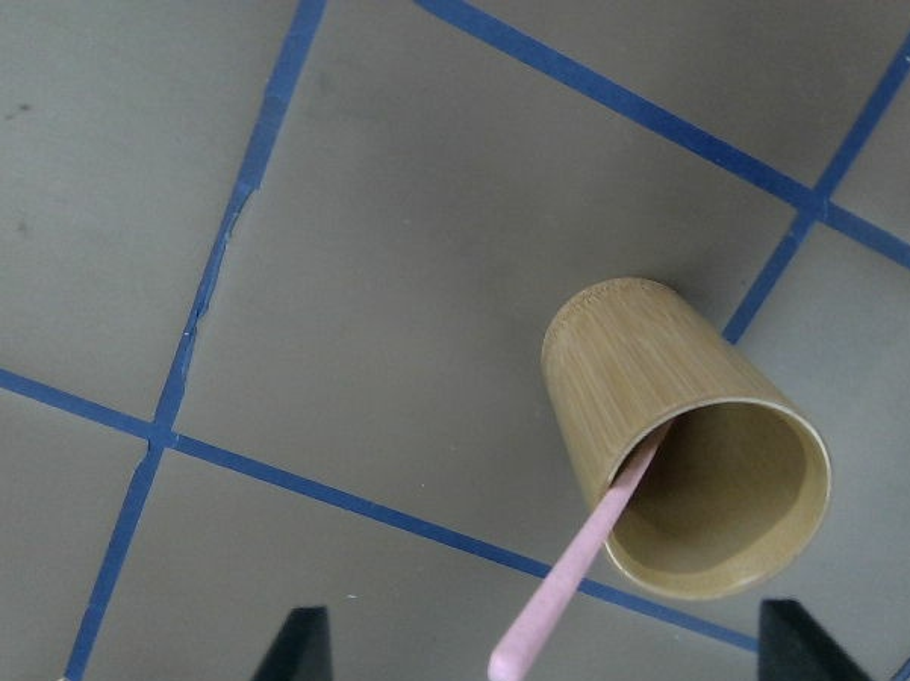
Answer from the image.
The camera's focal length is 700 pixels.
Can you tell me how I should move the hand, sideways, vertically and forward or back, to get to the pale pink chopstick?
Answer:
0.6 cm to the left / 0.2 cm down / 1.2 cm back
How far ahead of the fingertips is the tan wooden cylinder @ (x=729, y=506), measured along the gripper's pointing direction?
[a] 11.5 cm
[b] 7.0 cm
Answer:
[a] 11.5 cm
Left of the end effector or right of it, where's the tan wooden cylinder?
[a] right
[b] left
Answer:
[a] right
